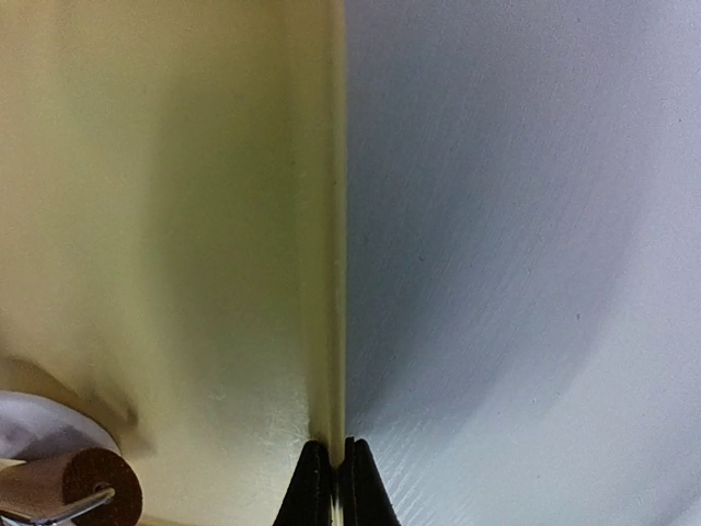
[request] Please verify whether the lens is less than 110 mm from the surface at [508, 285].
[reply] yes
[request] How far off is the surface at [76, 409] from the surface at [508, 285], in millimeters?
[reply] 136 mm
[request] Figure out whether the surface at [234, 55] or the surface at [118, 490] is nearer the camera.
[reply] the surface at [234, 55]
[request] From the camera, how far is the surface at [241, 136], in millimeters?
[reply] 70 mm
[request] So how far away from us is the surface at [346, 447] in this picture, in millimeters?
[reply] 86 mm
